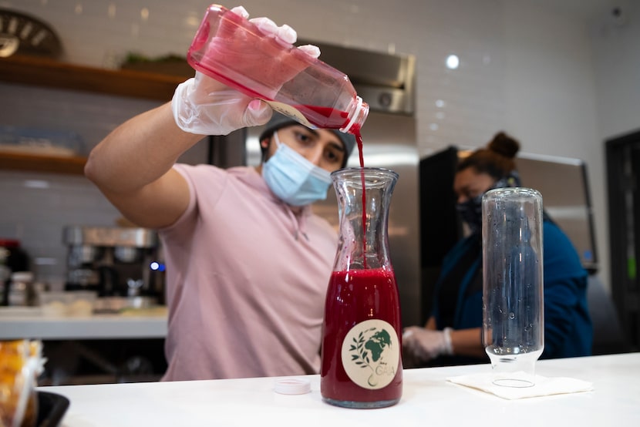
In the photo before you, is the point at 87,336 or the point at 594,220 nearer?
the point at 87,336

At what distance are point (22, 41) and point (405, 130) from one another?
164 cm

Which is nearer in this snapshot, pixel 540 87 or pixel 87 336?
pixel 87 336

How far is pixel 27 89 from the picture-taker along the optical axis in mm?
2430

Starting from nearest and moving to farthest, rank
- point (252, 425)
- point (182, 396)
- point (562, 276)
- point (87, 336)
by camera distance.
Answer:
1. point (252, 425)
2. point (182, 396)
3. point (562, 276)
4. point (87, 336)

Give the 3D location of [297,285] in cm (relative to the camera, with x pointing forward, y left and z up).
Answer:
(120, 5, -16)

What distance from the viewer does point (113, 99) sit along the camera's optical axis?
2.55 metres

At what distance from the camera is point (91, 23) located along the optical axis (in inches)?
99.7

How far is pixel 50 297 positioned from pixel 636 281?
332 centimetres

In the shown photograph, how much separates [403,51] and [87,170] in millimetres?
2490

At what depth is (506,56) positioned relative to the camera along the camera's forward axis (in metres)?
3.43

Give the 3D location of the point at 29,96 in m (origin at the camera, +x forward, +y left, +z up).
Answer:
(2.43, 1.29, 0.52)

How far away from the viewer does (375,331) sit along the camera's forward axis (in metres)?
0.61

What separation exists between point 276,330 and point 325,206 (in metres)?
0.97

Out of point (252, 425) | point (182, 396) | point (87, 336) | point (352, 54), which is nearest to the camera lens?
point (252, 425)

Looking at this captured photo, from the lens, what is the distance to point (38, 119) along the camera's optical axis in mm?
2438

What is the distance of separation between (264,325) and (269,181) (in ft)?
1.10

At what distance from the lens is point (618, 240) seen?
137 inches

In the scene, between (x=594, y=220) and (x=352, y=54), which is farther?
(x=594, y=220)

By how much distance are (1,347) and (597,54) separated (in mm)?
4068

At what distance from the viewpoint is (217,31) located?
23.5 inches

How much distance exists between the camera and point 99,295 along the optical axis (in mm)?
2180

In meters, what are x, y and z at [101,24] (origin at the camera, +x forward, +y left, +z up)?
(2.55, 1.02, 0.88)
